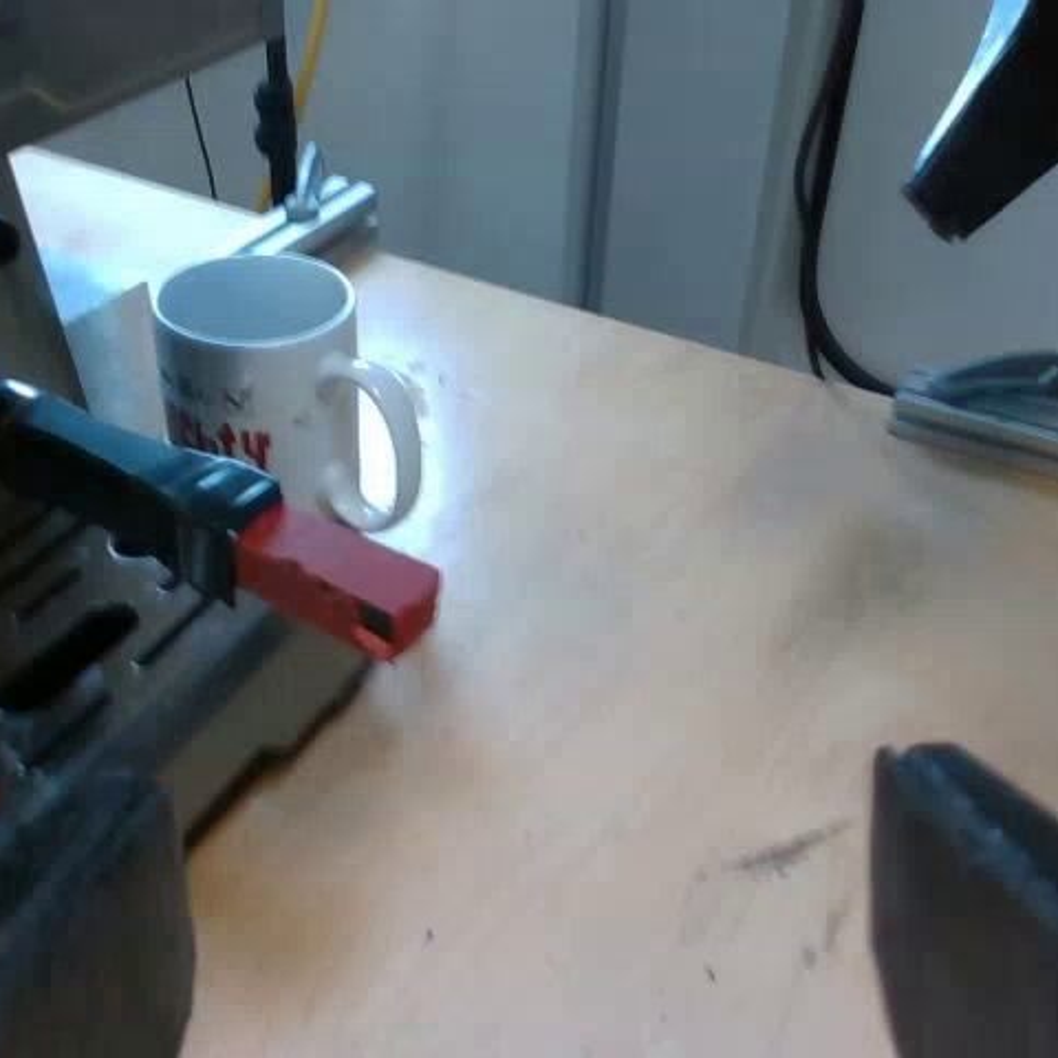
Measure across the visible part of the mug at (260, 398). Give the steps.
Physical size ≈ 9.9 cm
Edge pixels: (165, 410), (402, 382)
Apparent size = sqrt((402 - 165)^2 + (410 - 382)^2) = 239 px
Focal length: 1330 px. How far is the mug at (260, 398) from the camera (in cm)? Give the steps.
Distance = focal length * physical size / apparent size = 1330 * 9.9 / 239 = 55.1 cm
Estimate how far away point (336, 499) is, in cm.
55.4
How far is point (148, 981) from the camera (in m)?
0.11
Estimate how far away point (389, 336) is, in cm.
70.6
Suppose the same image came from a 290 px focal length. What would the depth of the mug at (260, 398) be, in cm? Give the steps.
Distance = focal length * physical size / apparent size = 290 * 9.9 / 239 = 12.0 cm
